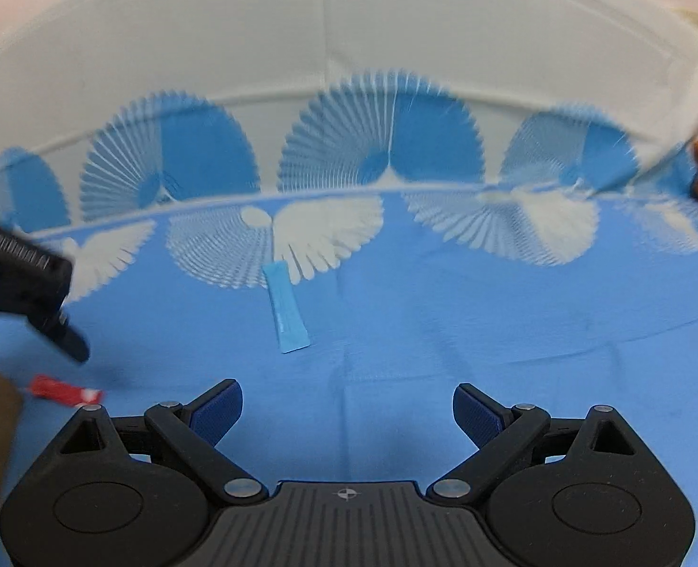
estimated 3D distance, the spot at pixel (x=528, y=419) to the blue cloth near (x=446, y=324) = 199 mm
distance between the spot at pixel (x=263, y=185) and the spot at pixel (x=230, y=32) = 207 mm
the blue cloth near (x=446, y=324) camera depth = 277 mm
direct distance the spot at pixel (x=369, y=519)–the spot at pixel (x=510, y=420) = 59 mm
the spot at pixel (x=369, y=519) distance from viewpoint = 47 mm
the spot at pixel (x=528, y=419) depth = 80 mm
